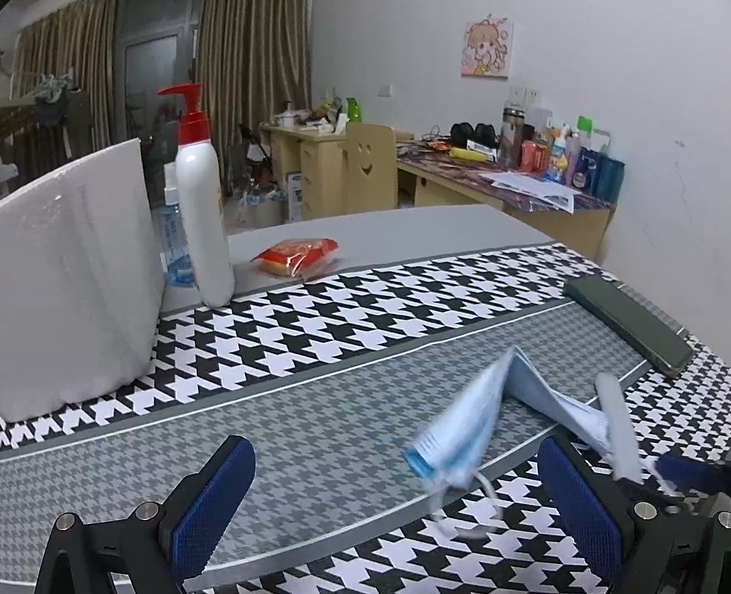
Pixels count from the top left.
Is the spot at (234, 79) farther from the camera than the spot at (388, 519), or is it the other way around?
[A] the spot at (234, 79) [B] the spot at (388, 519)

[A] the spot at (234, 79)

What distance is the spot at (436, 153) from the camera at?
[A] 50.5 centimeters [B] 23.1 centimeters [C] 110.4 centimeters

[C] 110.4 centimeters

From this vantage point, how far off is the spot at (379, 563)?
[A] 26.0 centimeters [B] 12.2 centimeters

[B] 12.2 centimeters

